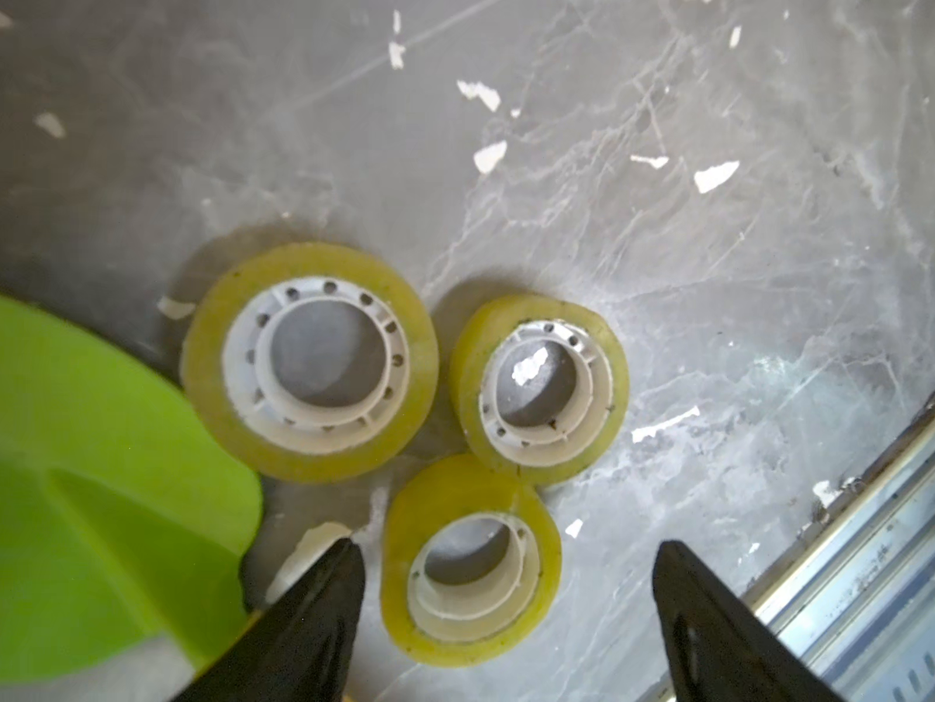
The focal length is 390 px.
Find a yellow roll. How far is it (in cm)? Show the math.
Location: (454, 625)
Edge pixels: (383, 556), (560, 566)
Size in the image = sqrt((560 - 383)^2 + (566 - 556)^2) = 177 px
Real size: about 4.7 cm
Depth = focal length * real size / size in the image = 390 * 4.7 / 177 = 10.4 cm
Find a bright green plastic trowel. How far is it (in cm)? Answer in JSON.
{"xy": [100, 513], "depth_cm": 8.8}
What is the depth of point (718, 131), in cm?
11.8
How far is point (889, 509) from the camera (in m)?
0.170
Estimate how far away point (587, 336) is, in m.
0.098
